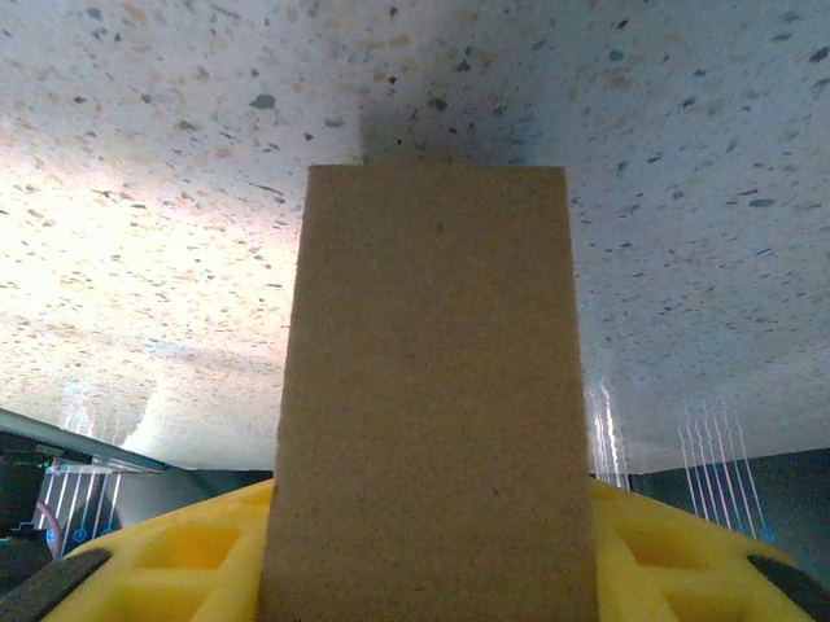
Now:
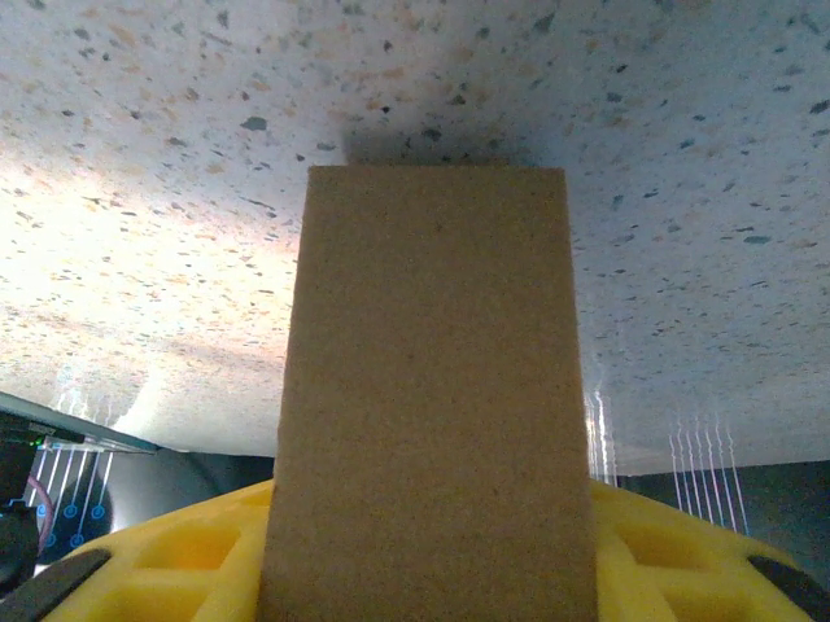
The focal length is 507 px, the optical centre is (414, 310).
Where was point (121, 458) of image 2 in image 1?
[129, 479]
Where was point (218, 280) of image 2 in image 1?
[227, 275]
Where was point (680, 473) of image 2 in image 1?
[691, 468]
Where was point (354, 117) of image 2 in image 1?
[361, 90]
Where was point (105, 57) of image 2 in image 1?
[117, 37]
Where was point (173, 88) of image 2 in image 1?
[183, 68]
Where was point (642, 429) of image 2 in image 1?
[652, 420]
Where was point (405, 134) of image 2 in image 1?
[412, 105]
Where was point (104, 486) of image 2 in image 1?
[113, 509]
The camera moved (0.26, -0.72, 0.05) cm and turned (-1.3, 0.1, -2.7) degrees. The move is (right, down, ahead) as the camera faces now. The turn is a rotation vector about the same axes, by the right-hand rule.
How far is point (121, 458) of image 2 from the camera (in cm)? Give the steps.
In image 1: (129, 479)
Lens distortion: small
Corrected for the turn = (129, 479) rotated by (1.3, -0.1, 2.7) degrees = (122, 453)
Shift in y = 453 − 458 = -5 px, too small to triangulate
Depth by eye ≈ 75.2 cm
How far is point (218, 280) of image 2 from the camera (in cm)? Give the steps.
In image 1: (227, 275)
Lens distortion: small
Corrected for the turn = (227, 275) rotated by (1.3, -0.1, 2.7) degrees = (228, 255)
Shift in y = 255 − 280 = -25 px
Pixels from centre = 255 − 310 = -55 px
Depth = (focal length × move down − pixels from centre × move ahead) ÷ shift = (507 × (-0.72) − (-55) × 0.05) ÷ (-25) = (-365.04 − (-2.75)) ÷ (-25) = -362.29 ÷ (-25) = 14.5 cm
